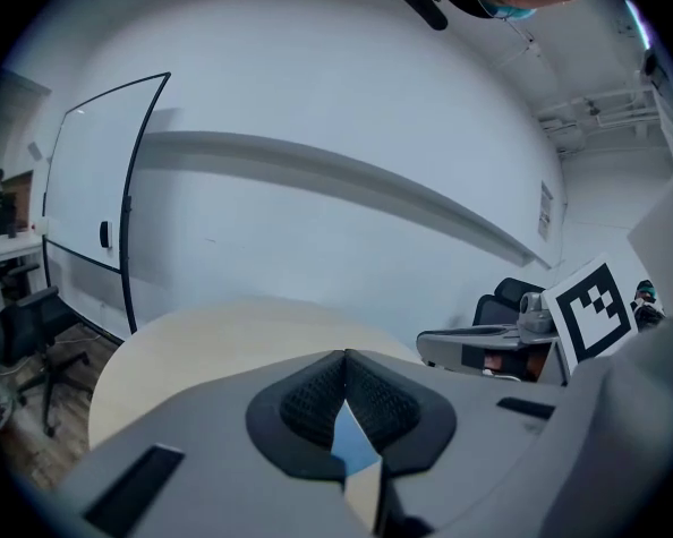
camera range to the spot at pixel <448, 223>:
102.2 centimetres
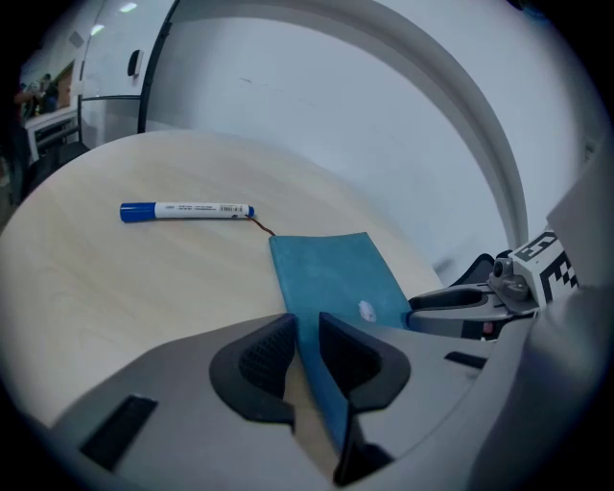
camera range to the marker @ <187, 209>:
12.6 centimetres
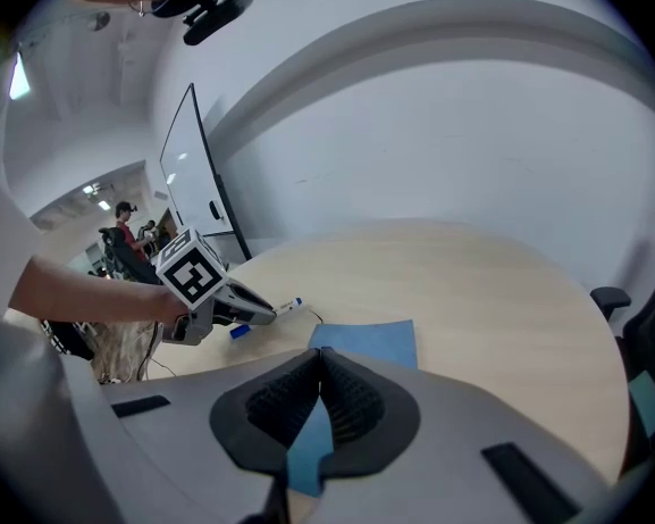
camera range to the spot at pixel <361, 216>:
82.5 centimetres
